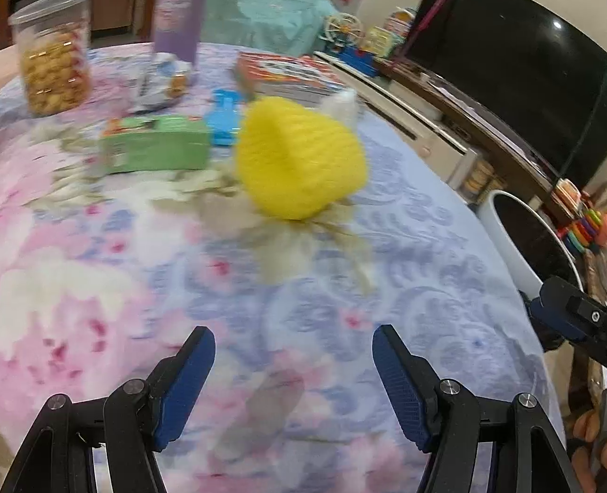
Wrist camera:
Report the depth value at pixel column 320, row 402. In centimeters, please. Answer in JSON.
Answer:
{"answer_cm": 12.8}
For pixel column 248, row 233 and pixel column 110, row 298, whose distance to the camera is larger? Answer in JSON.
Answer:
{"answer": "pixel column 248, row 233"}
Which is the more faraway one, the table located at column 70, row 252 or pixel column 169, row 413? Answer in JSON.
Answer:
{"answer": "table located at column 70, row 252"}
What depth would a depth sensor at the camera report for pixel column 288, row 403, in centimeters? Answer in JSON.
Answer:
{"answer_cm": 12.4}
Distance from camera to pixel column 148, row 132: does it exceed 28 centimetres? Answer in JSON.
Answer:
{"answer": false}
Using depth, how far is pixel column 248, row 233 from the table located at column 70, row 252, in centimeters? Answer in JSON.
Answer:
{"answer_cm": 11.5}
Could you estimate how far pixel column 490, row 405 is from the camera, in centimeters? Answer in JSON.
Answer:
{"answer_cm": 6.5}
